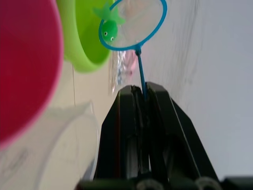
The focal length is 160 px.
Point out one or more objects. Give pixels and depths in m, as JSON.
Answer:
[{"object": "green fish", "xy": [108, 27], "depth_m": 0.159}]

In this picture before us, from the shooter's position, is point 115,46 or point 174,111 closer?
point 174,111

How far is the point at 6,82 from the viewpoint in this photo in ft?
0.407

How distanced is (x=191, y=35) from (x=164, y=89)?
59.1cm

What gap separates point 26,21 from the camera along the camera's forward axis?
12.1 centimetres

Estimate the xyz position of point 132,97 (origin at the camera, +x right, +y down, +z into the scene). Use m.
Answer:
(0.003, 0.002, 0.073)

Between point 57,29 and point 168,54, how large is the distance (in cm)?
55.1

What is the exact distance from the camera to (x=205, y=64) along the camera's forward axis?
59.2 centimetres

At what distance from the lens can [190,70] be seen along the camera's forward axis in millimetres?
616

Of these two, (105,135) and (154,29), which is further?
(154,29)

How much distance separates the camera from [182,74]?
24.81 inches

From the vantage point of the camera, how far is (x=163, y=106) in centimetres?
6.6

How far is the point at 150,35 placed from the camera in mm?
164

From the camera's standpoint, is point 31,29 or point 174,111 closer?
point 174,111

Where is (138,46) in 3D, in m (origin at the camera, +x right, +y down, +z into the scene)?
(0.012, -0.049, 0.158)

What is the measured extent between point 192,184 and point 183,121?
0.023 meters

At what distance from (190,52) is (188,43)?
34 millimetres

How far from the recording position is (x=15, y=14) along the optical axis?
4.84 inches
